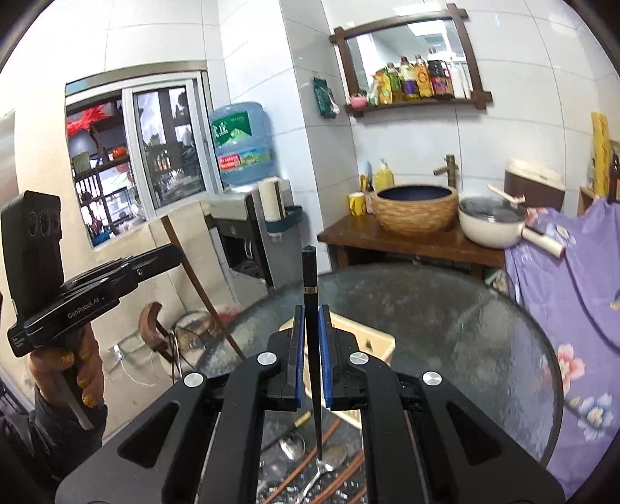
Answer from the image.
Please tell me the depth of the spot at (448, 72) as seen from the camera. (Unit: centimetres)
~69.5 cm.
Does the spot at (147, 397) lie beyond 62 cm of the camera? (yes/no)
Yes.
Say the depth of the spot at (309, 163). (Unit: centimetres)
~102.1 cm.
